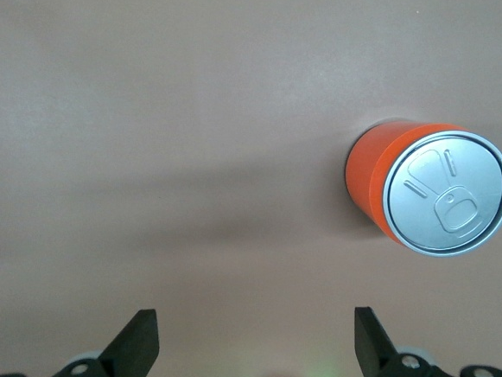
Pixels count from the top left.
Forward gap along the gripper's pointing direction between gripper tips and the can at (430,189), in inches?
10.2 in

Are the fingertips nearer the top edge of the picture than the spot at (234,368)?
Yes

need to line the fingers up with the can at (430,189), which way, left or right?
Right

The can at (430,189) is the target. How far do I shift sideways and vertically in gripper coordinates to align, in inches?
8.1 in right; 1.2 in up

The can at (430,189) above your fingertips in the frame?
Yes

